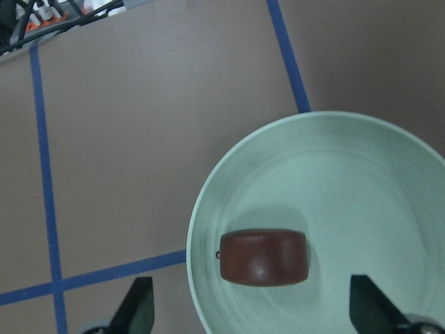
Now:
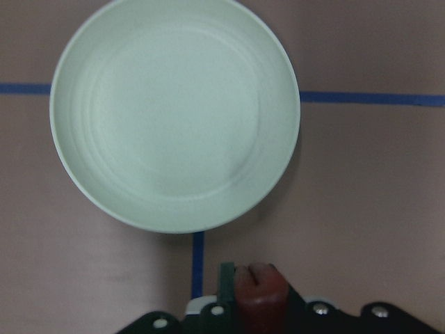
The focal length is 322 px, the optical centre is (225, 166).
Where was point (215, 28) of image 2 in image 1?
[333, 143]
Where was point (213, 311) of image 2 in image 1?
on the gripper
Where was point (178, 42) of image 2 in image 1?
[297, 169]
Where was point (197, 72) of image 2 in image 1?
[326, 193]
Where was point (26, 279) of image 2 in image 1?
out of view
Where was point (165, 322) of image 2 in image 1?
on the gripper
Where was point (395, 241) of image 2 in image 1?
out of view
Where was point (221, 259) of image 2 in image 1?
out of view
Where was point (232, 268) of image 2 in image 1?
on the gripper
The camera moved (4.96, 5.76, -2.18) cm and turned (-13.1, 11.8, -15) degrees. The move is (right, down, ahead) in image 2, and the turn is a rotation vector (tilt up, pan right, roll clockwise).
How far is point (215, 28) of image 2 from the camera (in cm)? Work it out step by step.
Match in image 1: (333, 143)
Lens distortion: small
Without the rotation = (333, 143) rotated by (13.1, -11.8, 15) degrees = (278, 90)
Shift in x = 278 - 215 = 63 px
Pixels from centre = 278 - 225 = 53 px
Depth = (focal length × move right - pixels from centre × move ahead) / shift = (322 × 4.96 - 53 × (-2.18)) / 63 = (1597.12 - (-115.54)) / 63 = 1712.66 / 63 = 27.2 cm
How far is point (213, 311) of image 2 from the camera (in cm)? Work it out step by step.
Match in image 1: it moves with the camera, so can't triangulate
Estimated depth ≈ 11.3 cm
